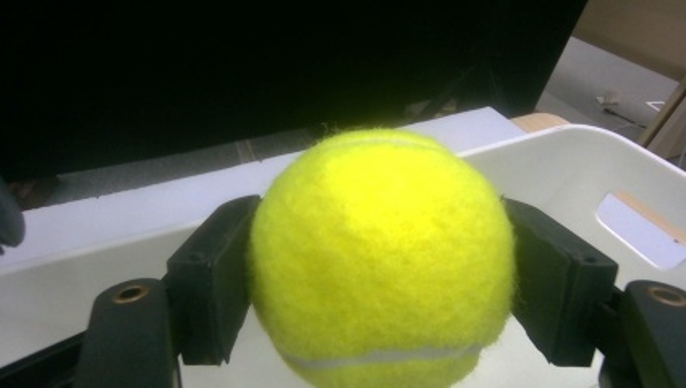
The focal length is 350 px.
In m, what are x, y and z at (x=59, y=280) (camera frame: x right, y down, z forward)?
(-0.093, 0.029, 0.114)

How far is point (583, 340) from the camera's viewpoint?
0.068 m

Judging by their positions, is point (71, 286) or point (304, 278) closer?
point (304, 278)

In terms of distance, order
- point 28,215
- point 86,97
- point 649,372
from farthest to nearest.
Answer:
1. point 86,97
2. point 28,215
3. point 649,372

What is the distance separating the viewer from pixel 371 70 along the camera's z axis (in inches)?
39.47

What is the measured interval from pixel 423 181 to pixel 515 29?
1.213 m

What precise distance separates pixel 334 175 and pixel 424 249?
0.81 inches

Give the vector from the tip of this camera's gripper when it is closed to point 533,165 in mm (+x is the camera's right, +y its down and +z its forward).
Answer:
(95, -22, 78)

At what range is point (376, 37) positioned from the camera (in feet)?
3.028

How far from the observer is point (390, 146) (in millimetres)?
69

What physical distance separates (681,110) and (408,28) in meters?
1.061

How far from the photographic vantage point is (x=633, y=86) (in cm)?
190.4

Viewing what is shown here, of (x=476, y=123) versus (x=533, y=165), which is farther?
(x=476, y=123)

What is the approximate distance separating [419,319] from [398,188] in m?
0.023

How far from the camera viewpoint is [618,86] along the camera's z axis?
190.4 centimetres

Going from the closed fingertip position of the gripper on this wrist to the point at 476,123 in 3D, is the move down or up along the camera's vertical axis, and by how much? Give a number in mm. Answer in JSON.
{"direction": "up", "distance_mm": 77}

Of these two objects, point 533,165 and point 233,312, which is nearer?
point 233,312

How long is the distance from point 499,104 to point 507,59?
16.7cm

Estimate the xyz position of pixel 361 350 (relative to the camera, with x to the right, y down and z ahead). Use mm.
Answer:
(3, 27, 61)

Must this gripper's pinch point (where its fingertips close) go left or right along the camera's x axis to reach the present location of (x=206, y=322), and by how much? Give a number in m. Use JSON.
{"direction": "left", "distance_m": 0.033}

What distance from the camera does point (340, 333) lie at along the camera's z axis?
0.201 ft

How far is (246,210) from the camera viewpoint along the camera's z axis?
0.077 meters

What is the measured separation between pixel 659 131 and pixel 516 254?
167.6 centimetres

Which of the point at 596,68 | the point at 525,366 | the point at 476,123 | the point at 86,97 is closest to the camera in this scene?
the point at 525,366

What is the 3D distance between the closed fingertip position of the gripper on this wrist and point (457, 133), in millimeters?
255

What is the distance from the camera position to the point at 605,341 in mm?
62

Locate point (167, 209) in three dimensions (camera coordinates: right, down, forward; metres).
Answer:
(-0.127, 0.012, 0.255)
